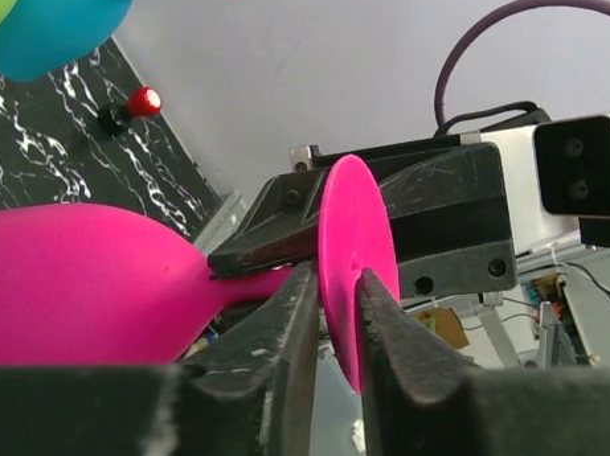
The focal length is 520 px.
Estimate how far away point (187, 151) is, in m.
0.813
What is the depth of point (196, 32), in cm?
75.5
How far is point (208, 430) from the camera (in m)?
0.040
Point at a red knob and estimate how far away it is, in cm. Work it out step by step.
Location: (146, 103)
Opposite edges: (127, 102), (160, 102)
Span in the image = 160 - 127 = 33 px
Real span: about 4.0 cm
Distance from the camera = focal length * real span / span in the image = 520 * 4.0 / 33 = 63.0 cm
